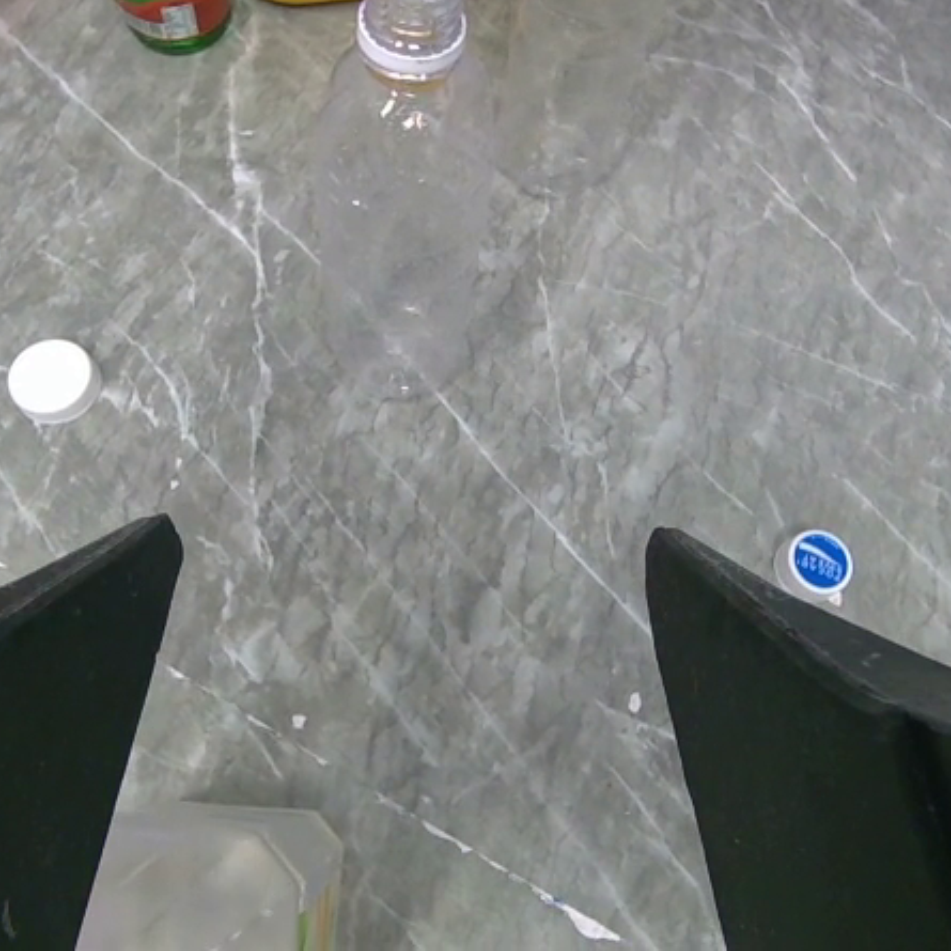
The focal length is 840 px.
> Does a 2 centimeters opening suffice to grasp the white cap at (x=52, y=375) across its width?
no
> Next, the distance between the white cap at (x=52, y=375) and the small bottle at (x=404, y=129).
22.9 centimeters or so.
